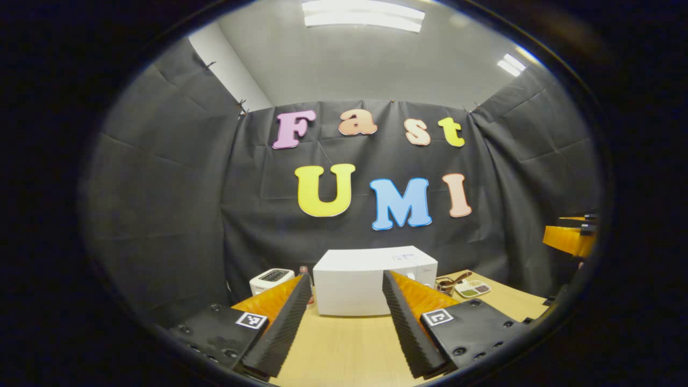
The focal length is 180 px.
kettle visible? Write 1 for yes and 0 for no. 0
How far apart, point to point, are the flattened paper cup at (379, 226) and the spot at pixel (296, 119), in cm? I don't see the flattened paper cup anywhere in the frame.
How much distance separates the camera from the spot at pixel (415, 87), in cm? ~195.9 cm
